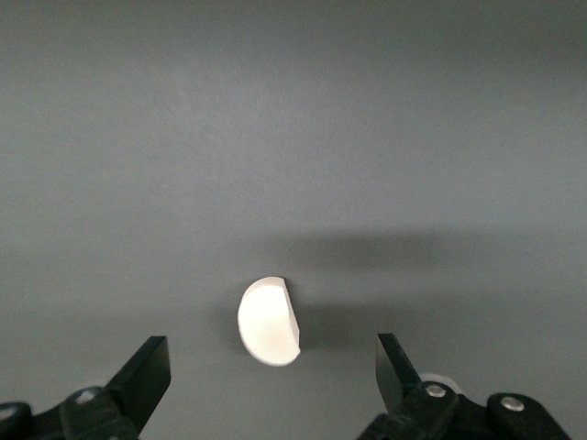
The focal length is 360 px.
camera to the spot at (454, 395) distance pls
10.4 centimeters

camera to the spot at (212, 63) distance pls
27.6 centimeters

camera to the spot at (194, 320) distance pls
30.0 centimeters

